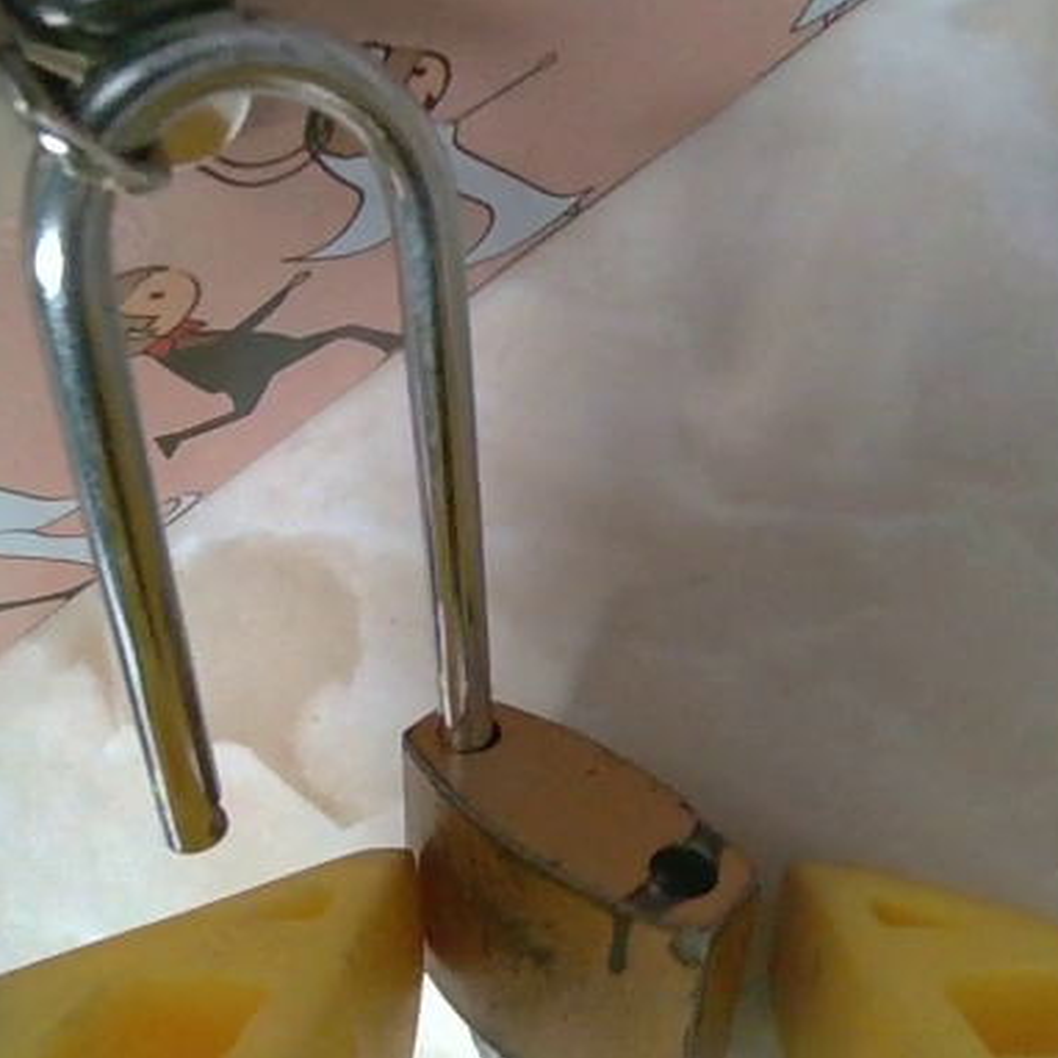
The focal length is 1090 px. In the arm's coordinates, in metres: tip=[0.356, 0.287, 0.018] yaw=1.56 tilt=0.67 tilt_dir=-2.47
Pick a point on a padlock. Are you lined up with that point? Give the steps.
Padlock: at (560, 882)
Spot straight below the gripper: (628, 892)
Offset right in the picture ≈ 0.005 m, ignoring height (the point only appears left of the landing spot because of the viewpoint)
Offset up in the picture ≈ 0.007 m
Picture right, in the arm's axes = (cos(yaw), sin(yaw)) = (cos(1.56), sin(1.56)) = (0.011, 1.000)
Picture up, in the arm's axes = (-sin(yaw), cos(yaw)) = (-1.000, 0.011)
Move = offset right · picture right + offset up · picture up = 0.005 · (0.011, 1.000) + 0.007 · (-1.000, 0.011) = (-0.007, 0.005) m
New position = tip + move = (0.356, 0.287) + (-0.007, 0.005) = (0.349, 0.292) m
Distance to move = √((-0.007)² + 0.005²) = 0.009 m
Lined up (within 0.02 m)? 0.009 < 0.02, so yes
